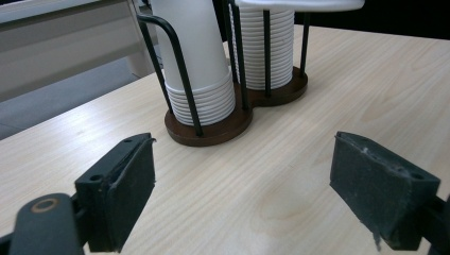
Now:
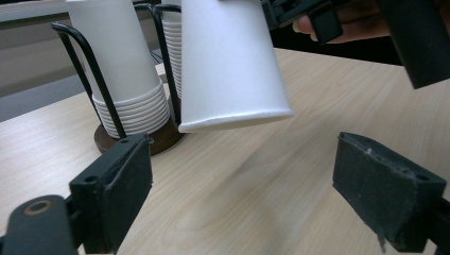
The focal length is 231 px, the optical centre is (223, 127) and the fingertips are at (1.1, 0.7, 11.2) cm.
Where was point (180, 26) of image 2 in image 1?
[251, 11]
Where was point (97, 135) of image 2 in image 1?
[167, 121]
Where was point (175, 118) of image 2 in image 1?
[242, 106]
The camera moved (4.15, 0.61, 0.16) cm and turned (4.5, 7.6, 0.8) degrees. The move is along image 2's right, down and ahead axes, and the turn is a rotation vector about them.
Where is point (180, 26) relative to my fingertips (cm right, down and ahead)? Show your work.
In image 1: (251, 11)
Lens distortion: small
Without the rotation = (251, 11) rotated by (-4.5, -7.6, -0.8) degrees = (218, 33)
Parallax in x = 218 - 180 = 38 px
Pixels from centre = 218 - 223 = -5 px
Depth = (focal length * move right - pixels from centre * move ahead) / parallax = (231 * 4.15 - (-5) * 0.16) / 38 = (958.65 - (-0.8)) / 38 = 959.45 / 38 = 25.2 cm
Right of the camera = (x - centre x) * depth / focal length = (180 - 223) * 25.2 / 231 = -4.7 cm
Down from the camera = (y - centre y) * depth / focal length = (26 - 127) * 25.2 / 231 = -11.0 cm
From the fingertips = (right, down, depth) - fingertips = (-4.7, -11.0, 25.2) - (1.1, 0.7, 11.2) = (-5.8, -11.7, 14.0) cm
Would the fingertips close on that exact spot? no
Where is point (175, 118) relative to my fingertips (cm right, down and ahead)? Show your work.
In image 1: (242, 106)
Lens distortion: small
Without the rotation = (242, 106) rotated by (-4.5, -7.6, -0.8) degrees = (211, 124)
Parallax in x = 211 - 175 = 36 px
Pixels from centre = 211 - 223 = -12 px
Depth = (focal length * move right - pixels from centre * move ahead) / parallax = (231 * 4.15 - (-12) * 0.16) / 36 = (958.65 - (-1.92)) / 36 = 960.57 / 36 = 26.7 cm
Right of the camera = (x - centre x) * depth / focal length = (175 - 223) * 26.7 / 231 = -5.5 cm
Down from the camera = (y - centre y) * depth / focal length = (118 - 127) * 26.7 / 231 = -1.0 cm
From the fingertips = (right, down, depth) - fingertips = (-5.5, -1.0, 26.7) - (1.1, 0.7, 11.2) = (-6.6, -1.7, 15.5) cm
Would the fingertips close on that exact spot? no
